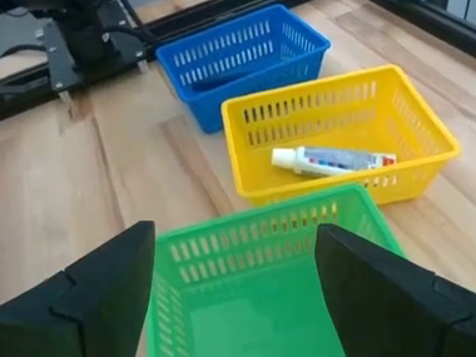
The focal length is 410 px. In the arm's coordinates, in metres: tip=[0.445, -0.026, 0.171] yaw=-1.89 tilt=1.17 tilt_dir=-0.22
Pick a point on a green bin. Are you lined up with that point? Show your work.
Green bin: pixel (239, 326)
Where the gripper would land, going straight down: below the image
Offset right in the image ≈ -0.029 m
Offset up in the image ≈ 0.055 m
Image right, in the arm's axes = (cos(yaw), sin(yaw)) = (cos(-1.89), sin(-1.89)) = (-0.314, -0.949)
Image up, in the arm's axes = (-sin(yaw), cos(yaw)) = (0.949, -0.314)
Move = offset right * image right + offset up * image up = -0.029 * (-0.314, -0.949) + 0.055 * (0.949, -0.314) = (0.061, 0.010) m
New position = tip + move = (0.445, -0.026) + (0.061, 0.010) = (0.506, -0.016) m
Distance to move = sqrt(0.061^2 + 0.010^2) = 0.062 m
Lined up (within 0.02 m)? 0.062 >= 0.02, so no
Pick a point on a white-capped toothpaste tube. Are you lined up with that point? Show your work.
White-capped toothpaste tube: pixel (312, 160)
Where the gripper would land, going straight down: below the image
Offset right in the image ≈ 0.043 m
Offset up in the image ≈ 0.182 m
Image right, in the arm's axes = (cos(yaw), sin(yaw)) = (cos(-1.89), sin(-1.89)) = (-0.314, -0.949)
Image up, in the arm's axes = (-sin(yaw), cos(yaw)) = (0.949, -0.314)
Move = offset right * image right + offset up * image up = 0.043 * (-0.314, -0.949) + 0.182 * (0.949, -0.314) = (0.159, -0.098) m
New position = tip + move = (0.445, -0.026) + (0.159, -0.098) = (0.604, -0.124) m
Distance to move = sqrt(0.159^2 + (-0.098)^2) = 0.187 m
Lined up (within 0.02 m)? 0.187 >= 0.02, so no
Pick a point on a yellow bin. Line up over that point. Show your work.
Yellow bin: pixel (356, 110)
Where the gripper would land, going straight down: below the image
Offset right in the image ≈ 0.090 m
Offset up in the image ≈ 0.230 m
Image right, in the arm's axes = (cos(yaw), sin(yaw)) = (cos(-1.89), sin(-1.89)) = (-0.314, -0.949)
Image up, in the arm's axes = (-sin(yaw), cos(yaw)) = (0.949, -0.314)
Move = offset right * image right + offset up * image up = 0.090 * (-0.314, -0.949) + 0.230 * (0.949, -0.314) = (0.190, -0.158) m
New position = tip + move = (0.445, -0.026) + (0.190, -0.158) = (0.635, -0.184) m
Distance to move = sqrt(0.190^2 + (-0.158)^2) = 0.247 m
Lined up to begin with (within 0.02 m)? 0.247 >= 0.02, so no
